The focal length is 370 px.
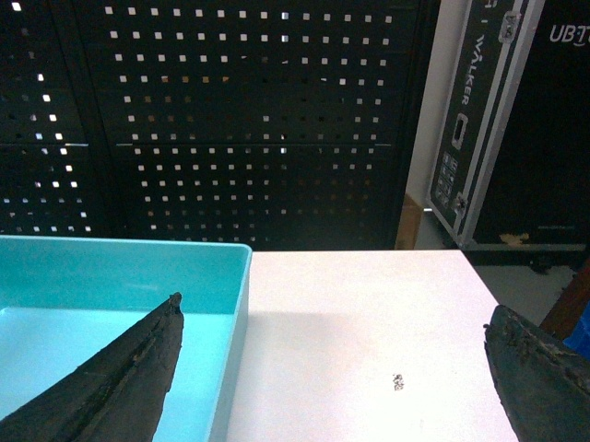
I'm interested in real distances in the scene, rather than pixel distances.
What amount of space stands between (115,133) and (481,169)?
50.44 inches

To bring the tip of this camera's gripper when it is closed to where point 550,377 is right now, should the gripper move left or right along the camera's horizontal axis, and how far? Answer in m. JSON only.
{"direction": "right", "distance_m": 0.043}

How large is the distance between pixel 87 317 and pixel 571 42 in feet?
5.059

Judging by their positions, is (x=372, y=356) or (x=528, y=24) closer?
(x=372, y=356)

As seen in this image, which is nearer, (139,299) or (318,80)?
(139,299)

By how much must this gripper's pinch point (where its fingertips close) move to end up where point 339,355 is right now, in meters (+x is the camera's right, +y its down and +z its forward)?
(0.036, 0.128, 0.334)

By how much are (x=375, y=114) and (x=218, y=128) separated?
31.7cm

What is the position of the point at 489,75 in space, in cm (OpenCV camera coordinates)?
(69.6, -56.7, 136.1)

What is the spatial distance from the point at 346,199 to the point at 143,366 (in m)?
0.779

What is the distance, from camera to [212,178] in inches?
31.25

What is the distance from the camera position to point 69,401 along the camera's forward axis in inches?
2.53

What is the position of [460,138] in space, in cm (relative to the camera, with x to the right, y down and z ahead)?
(68.4, -38.7, 159.0)

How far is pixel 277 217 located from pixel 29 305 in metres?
0.501

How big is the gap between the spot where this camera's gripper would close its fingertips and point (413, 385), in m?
0.361

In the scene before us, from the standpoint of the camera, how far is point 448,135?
1.697 m

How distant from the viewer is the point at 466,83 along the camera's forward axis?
1.527 metres

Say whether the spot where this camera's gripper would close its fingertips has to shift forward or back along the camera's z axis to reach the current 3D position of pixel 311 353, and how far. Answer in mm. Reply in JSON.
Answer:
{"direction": "forward", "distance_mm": 334}

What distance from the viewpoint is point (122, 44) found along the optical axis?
2.131ft

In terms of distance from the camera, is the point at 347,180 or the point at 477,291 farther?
the point at 347,180

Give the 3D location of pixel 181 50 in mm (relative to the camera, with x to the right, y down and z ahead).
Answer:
(-215, -320, 660)

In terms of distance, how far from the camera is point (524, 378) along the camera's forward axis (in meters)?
0.085

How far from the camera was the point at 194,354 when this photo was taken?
40.5 centimetres

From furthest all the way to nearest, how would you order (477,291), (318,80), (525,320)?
(318,80), (477,291), (525,320)

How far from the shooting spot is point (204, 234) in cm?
86.2

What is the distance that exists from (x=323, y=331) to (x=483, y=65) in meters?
1.372

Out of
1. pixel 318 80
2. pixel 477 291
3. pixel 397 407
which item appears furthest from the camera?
pixel 318 80

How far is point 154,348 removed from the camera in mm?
82
